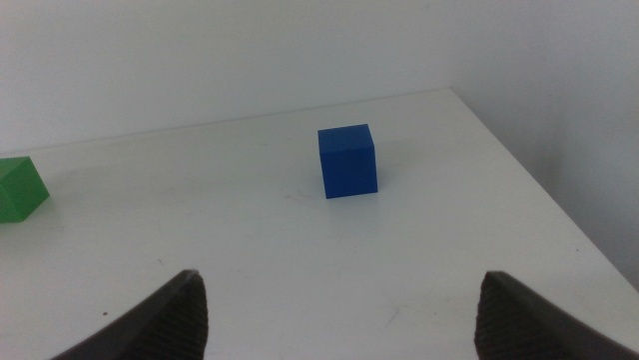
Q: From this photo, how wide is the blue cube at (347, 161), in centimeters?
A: Around 5.1 cm.
